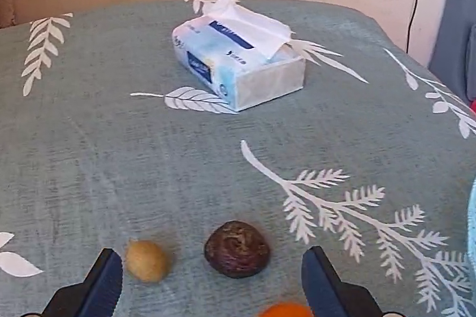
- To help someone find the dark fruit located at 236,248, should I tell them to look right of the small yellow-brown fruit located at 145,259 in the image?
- yes
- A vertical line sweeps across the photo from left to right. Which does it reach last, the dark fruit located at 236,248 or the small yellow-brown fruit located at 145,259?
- the dark fruit
